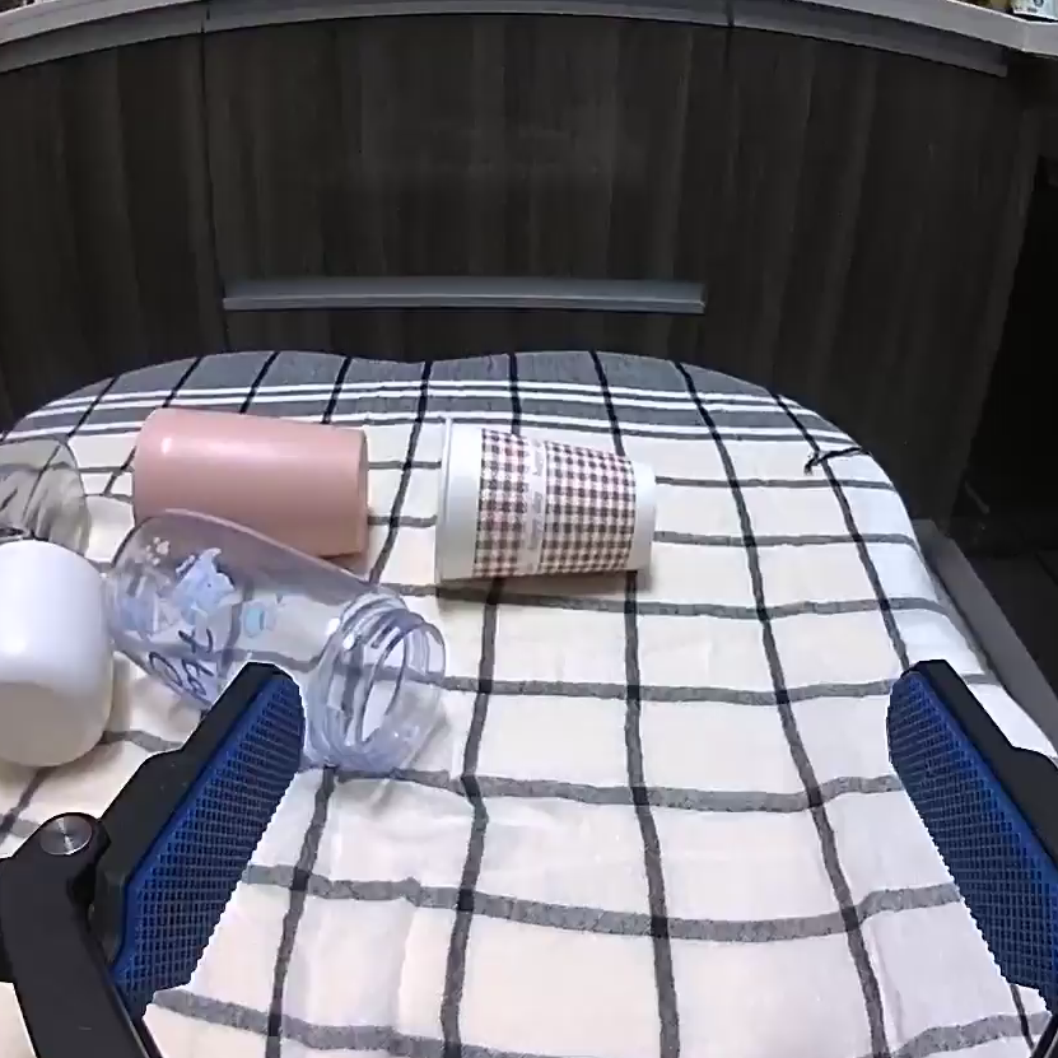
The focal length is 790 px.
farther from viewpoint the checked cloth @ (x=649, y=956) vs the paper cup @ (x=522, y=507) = The paper cup
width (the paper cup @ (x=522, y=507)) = 2.3 inches
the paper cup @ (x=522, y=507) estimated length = 3.6 inches
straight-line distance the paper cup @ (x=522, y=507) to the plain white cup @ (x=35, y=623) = 7.9 inches
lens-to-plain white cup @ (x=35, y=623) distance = 8.7 inches
